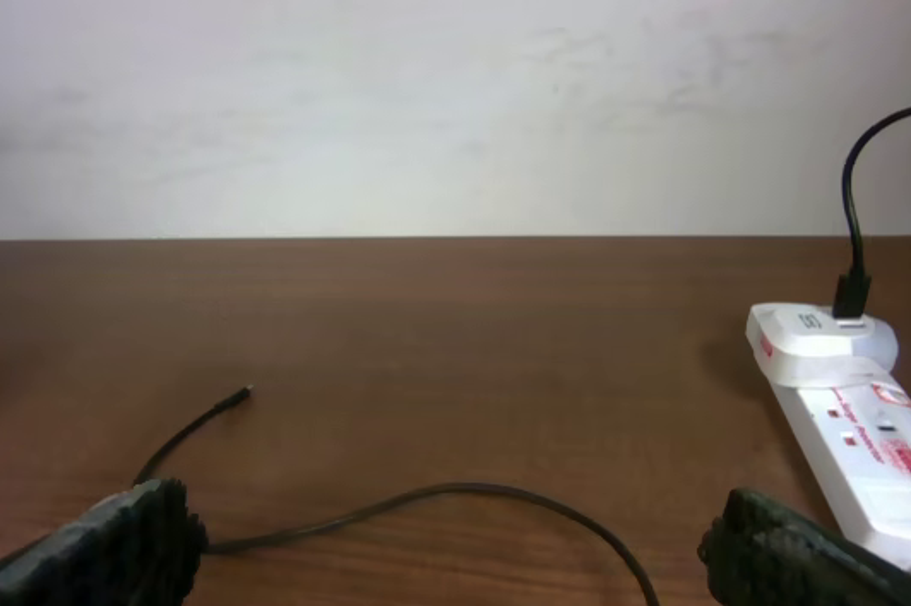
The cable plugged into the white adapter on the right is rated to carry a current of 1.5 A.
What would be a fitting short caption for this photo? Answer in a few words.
Cables and a white power strip on brown wood

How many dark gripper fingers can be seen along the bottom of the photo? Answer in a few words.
Two gripper fingers

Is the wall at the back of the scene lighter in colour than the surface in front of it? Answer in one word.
Yes

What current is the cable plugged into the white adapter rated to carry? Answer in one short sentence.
It is rated to carry 1.5 A.

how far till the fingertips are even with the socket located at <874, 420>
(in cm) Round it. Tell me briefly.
Estimated 18 cm.

